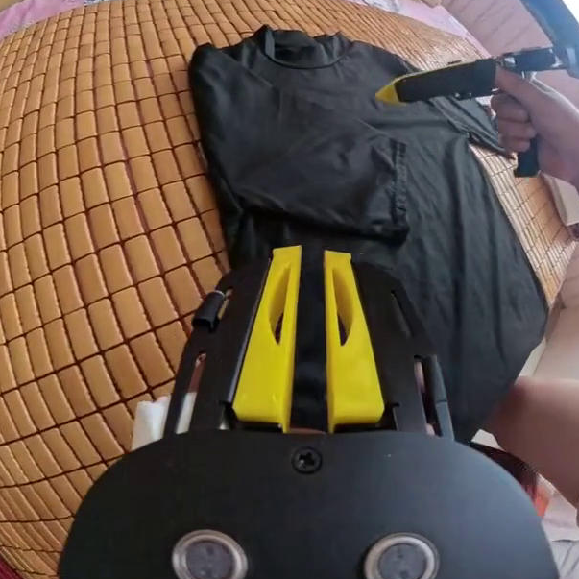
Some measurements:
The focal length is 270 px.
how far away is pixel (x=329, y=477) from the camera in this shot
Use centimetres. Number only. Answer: 4.8
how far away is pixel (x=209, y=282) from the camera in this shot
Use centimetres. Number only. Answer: 24.0
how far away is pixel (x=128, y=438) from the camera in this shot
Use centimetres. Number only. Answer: 19.2
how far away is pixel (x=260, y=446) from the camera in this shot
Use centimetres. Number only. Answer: 5.5
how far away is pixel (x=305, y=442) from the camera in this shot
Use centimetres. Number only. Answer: 5.5
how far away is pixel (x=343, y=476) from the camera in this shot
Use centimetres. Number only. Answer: 4.8
